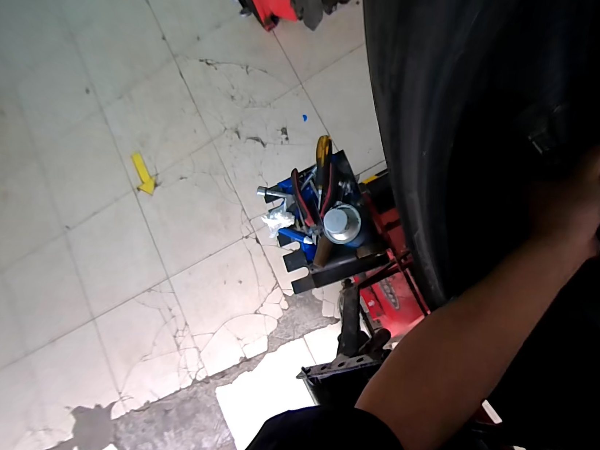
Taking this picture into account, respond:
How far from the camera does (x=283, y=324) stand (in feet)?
4.57

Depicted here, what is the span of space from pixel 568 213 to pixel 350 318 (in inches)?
13.34

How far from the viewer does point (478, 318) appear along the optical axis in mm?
243

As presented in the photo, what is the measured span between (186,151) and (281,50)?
81.8cm

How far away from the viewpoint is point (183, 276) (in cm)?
148.7

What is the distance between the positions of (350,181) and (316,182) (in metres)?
0.07

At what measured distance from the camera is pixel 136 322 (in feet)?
4.84

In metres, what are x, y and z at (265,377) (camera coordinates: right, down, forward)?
(-0.184, 0.809, 1.400)

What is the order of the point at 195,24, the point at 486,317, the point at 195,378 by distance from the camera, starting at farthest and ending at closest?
the point at 195,24
the point at 195,378
the point at 486,317

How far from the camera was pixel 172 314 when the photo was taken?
4.937ft

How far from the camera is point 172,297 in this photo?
151.9 centimetres

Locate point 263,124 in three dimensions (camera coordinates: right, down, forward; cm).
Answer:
(-20.7, -56.7, 149.5)

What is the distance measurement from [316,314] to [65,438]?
5.257 ft

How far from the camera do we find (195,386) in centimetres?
142.6

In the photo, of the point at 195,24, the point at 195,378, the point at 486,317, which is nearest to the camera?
the point at 486,317

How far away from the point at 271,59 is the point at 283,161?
0.63 meters

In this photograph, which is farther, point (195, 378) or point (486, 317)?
point (195, 378)

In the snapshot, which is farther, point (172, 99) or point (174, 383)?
point (172, 99)

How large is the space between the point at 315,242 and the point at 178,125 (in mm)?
1524

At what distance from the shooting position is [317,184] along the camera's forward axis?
0.54 m

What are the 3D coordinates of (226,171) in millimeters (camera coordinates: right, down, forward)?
(-426, -312, 1536)

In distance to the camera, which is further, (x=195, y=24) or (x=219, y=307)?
(x=195, y=24)

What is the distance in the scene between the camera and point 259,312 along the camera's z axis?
1.43 metres
